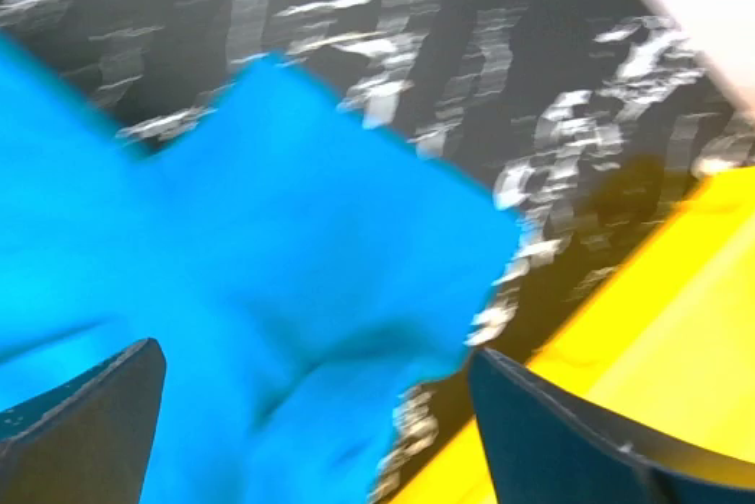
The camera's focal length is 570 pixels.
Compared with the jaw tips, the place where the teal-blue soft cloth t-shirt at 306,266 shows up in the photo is higher.
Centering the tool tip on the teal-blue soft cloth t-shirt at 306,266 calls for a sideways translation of 0.003 m to the left.
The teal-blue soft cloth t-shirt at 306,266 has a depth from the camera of 0.271 m.
